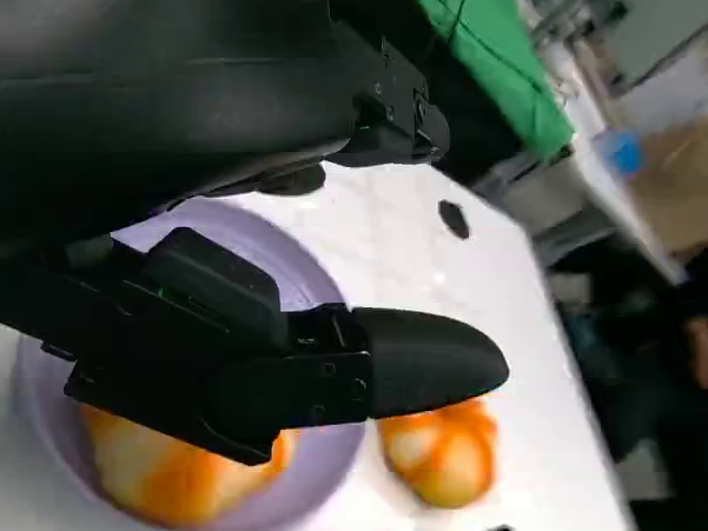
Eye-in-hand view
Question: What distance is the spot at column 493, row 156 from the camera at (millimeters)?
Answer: The spot at column 493, row 156 sits about 812 millimeters away.

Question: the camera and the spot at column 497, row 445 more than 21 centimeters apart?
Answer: yes

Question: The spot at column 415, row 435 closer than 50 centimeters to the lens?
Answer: yes

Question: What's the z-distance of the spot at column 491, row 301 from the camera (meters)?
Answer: Roughly 0.539 meters from the viewpoint.

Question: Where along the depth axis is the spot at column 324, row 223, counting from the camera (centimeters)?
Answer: Looks like 40.9 centimeters.

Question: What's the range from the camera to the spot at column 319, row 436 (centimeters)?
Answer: About 28.7 centimeters.

